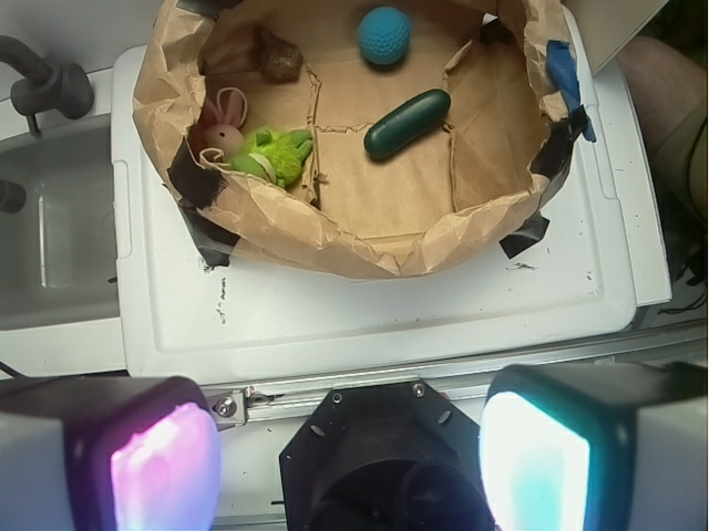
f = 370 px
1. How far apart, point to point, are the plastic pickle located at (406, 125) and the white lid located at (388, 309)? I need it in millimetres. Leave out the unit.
139
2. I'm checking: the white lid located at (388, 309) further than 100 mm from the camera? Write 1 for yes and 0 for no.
1
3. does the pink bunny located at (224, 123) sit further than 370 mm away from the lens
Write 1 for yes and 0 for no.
0
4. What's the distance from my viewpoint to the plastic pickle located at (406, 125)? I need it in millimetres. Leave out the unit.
271
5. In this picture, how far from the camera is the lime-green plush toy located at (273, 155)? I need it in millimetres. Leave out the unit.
255
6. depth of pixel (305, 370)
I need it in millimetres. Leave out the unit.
274
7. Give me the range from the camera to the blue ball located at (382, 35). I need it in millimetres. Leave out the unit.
268
